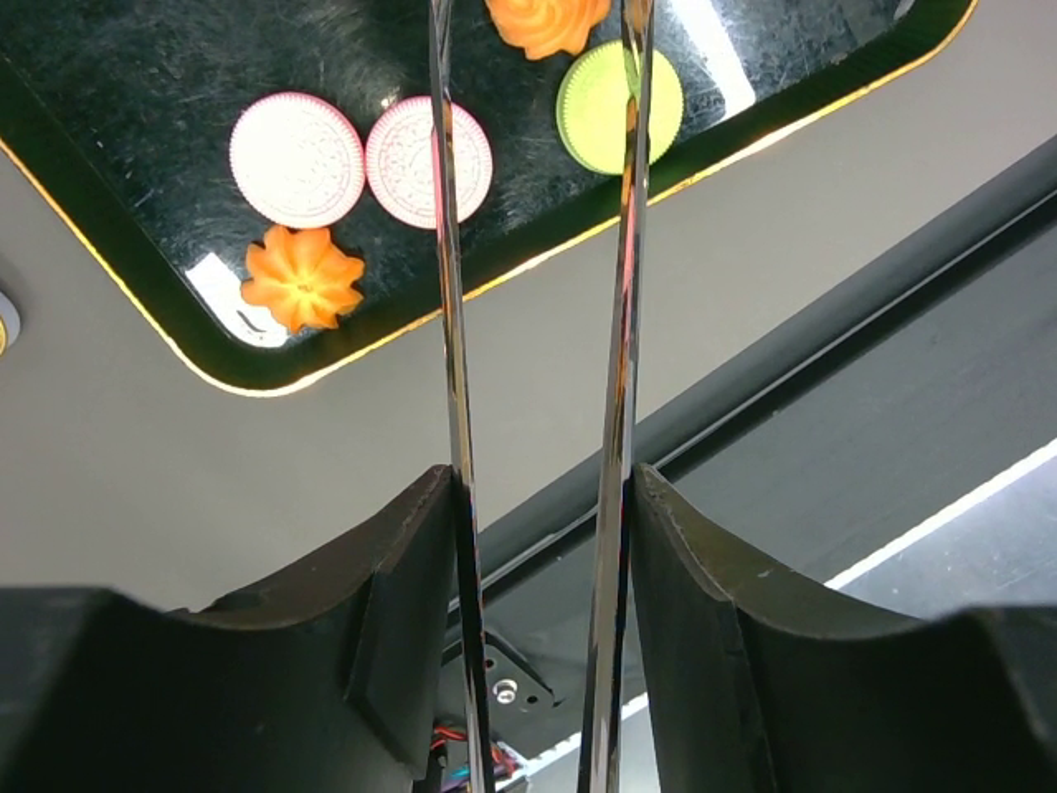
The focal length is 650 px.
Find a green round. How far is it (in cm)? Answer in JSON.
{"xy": [592, 94], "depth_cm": 22.7}
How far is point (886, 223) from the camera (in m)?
0.279
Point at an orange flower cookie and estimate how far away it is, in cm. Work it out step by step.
Location: (303, 280)
Edges: (252, 277), (352, 281)
Size in the image = √((352 - 252)² + (281 - 277)²) = 100 px
True size ≈ 3.7 cm
Distance = focal length × true size / size in the image = 650 × 3.7 / 100 = 24.1 cm
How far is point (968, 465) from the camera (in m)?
0.341
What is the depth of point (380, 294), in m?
0.256
